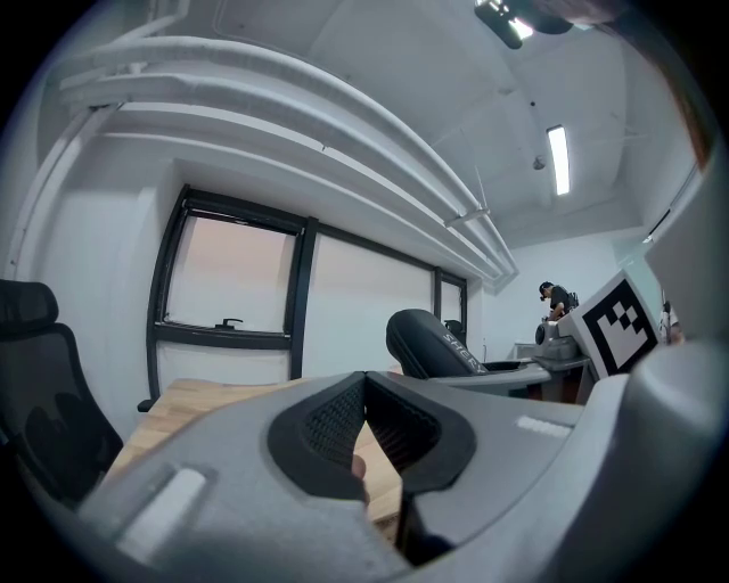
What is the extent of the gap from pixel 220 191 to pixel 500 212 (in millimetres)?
4351

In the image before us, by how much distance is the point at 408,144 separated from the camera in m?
0.755

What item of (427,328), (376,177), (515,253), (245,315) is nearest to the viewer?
(427,328)

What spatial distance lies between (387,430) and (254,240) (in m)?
1.287

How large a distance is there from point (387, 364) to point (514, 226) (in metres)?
3.943

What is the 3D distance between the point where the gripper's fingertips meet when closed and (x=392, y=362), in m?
1.716

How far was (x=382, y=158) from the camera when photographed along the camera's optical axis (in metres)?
0.881

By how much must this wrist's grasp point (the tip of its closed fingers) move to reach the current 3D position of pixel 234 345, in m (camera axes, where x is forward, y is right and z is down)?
(0.761, -0.802, 0.290)

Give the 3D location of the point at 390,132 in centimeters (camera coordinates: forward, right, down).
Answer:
(69.6, 13.0, -80.6)

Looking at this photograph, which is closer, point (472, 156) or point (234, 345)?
point (234, 345)

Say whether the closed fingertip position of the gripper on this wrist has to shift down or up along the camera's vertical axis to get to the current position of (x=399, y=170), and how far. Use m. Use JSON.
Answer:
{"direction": "up", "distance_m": 0.819}

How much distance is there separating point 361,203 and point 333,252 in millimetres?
448

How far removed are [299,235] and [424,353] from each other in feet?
4.072

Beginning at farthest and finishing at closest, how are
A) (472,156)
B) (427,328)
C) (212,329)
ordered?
1. (472,156)
2. (212,329)
3. (427,328)

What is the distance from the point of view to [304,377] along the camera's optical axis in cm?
112.3

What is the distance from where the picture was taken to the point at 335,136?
72.4cm

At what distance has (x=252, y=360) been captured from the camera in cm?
95.0

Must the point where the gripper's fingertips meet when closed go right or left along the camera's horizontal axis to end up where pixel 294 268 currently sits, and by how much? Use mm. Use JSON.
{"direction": "left", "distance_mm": 501}

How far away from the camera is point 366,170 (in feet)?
3.422

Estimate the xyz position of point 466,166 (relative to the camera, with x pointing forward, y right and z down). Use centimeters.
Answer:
(199.4, 149.6, -180.6)

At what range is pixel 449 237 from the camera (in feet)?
5.999

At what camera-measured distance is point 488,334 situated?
2680mm

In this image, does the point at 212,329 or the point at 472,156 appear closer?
the point at 212,329

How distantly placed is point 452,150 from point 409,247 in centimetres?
160.2

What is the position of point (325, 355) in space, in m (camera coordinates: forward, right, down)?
(1.243, -0.301, 0.509)

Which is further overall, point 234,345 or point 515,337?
point 515,337

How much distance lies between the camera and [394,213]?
55.09 inches
